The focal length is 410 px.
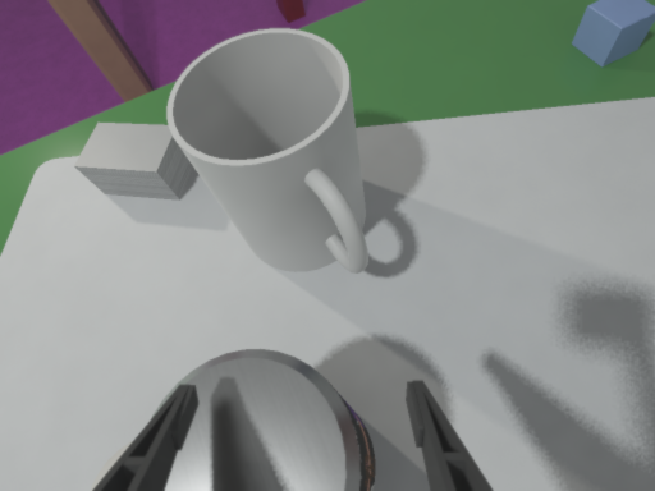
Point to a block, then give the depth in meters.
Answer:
[134, 161], 0.294 meters

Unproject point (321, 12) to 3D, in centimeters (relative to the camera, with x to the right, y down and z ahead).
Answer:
(-2.6, -103.7, 182.7)

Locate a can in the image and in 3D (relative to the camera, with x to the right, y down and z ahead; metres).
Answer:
(270,430), at (-0.018, 0.058, 0.129)

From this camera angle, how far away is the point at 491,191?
0.925 ft

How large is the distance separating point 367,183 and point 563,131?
14.5 centimetres

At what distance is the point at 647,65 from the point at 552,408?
27.2 cm

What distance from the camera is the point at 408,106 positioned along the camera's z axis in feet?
1.078

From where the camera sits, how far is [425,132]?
0.314m

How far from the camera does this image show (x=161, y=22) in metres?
1.973

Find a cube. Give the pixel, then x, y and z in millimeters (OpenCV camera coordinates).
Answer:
[613,28], at (205, -155, 294)

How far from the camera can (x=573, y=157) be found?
0.284 meters

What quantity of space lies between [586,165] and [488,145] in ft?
0.214

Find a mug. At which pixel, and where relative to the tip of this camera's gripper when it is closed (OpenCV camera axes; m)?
(268, 116), offset (-0.030, -0.127, 0.140)

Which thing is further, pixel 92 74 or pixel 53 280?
pixel 92 74

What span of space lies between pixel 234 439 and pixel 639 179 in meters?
0.292

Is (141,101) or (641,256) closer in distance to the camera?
(641,256)

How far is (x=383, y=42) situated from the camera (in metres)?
0.367

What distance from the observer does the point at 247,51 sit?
22.2cm

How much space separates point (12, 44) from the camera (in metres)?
2.079

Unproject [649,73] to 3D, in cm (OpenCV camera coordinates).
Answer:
(24.1, -12.9, 30.8)

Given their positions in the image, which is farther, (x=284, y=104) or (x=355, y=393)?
(x=284, y=104)
